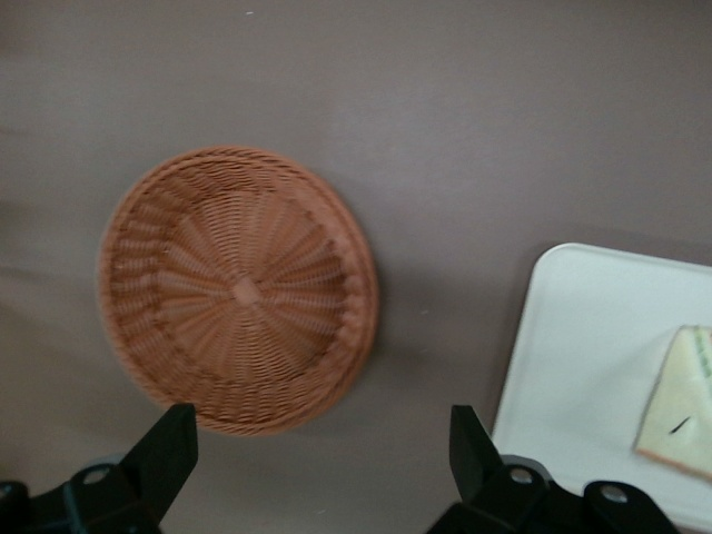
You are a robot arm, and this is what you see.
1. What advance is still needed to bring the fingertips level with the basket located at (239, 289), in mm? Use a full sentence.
The forward distance from the fingertips along the tool axis to the basket located at (239, 289) is 309 millimeters.
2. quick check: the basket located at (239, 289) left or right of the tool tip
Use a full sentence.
To line up with the basket located at (239, 289), the gripper must shift left.
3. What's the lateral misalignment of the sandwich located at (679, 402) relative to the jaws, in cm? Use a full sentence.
Lining my fingers up with the sandwich located at (679, 402) takes a sideways move of 33.6 centimeters to the right.
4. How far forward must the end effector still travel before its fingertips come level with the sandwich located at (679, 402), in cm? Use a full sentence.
In the pointing direction, the distance still to close between the jaws and the sandwich located at (679, 402) is 25.0 centimeters.
